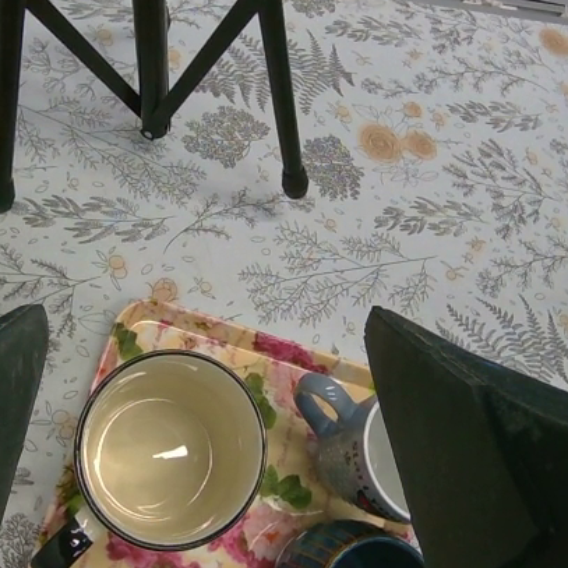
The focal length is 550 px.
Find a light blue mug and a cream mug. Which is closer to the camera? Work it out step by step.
Light blue mug: at (355, 458), depth ≈ 27.7 cm
Cream mug: at (172, 437), depth ≈ 33.1 cm
Depths: 27.7 < 33.1
Closer: light blue mug
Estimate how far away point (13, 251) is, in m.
0.362
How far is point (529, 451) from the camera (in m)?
0.075
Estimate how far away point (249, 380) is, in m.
0.361
